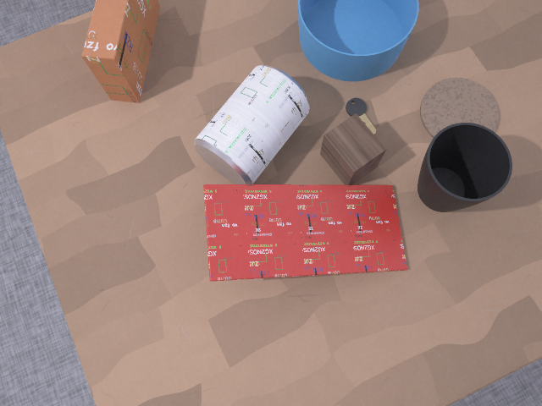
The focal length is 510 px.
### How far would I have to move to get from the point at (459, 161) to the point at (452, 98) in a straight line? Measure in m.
0.084

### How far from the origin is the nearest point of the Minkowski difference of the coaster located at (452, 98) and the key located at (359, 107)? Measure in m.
0.053

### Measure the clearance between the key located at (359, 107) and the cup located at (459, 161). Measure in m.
0.066

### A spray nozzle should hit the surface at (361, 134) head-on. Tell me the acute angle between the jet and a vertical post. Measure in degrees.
0

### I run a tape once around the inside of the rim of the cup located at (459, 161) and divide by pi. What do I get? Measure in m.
0.072

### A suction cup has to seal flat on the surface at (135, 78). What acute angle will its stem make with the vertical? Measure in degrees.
90

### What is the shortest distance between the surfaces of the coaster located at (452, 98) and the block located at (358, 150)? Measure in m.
0.071

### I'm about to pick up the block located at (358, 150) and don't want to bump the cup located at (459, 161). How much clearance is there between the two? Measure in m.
0.037

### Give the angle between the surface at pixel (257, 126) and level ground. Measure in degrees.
24

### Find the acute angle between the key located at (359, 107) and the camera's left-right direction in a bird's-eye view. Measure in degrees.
60

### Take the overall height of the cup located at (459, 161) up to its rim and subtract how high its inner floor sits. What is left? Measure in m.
0.083

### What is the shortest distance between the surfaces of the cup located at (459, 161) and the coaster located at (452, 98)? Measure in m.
0.023

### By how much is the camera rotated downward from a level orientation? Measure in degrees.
74

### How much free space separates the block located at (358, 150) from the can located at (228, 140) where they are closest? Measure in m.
0.031

